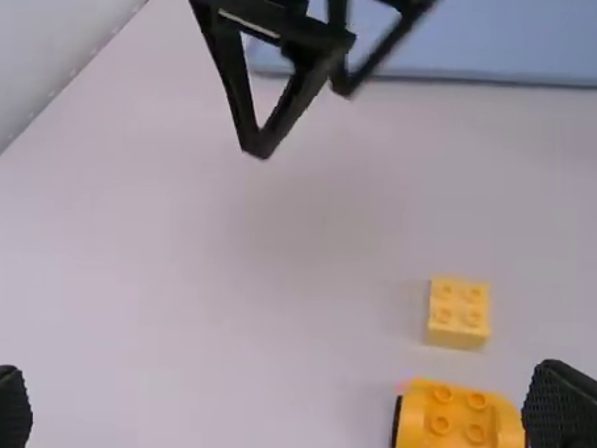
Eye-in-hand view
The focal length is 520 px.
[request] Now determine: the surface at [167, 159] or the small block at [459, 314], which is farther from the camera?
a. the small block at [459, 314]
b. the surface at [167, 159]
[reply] b.
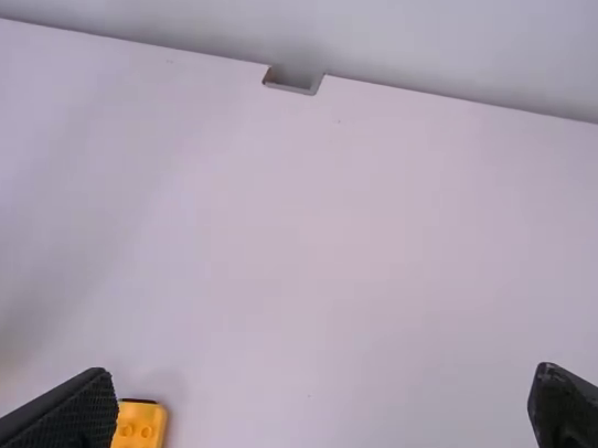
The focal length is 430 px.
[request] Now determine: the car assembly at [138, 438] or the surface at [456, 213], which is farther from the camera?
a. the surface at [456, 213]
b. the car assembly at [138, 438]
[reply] a.
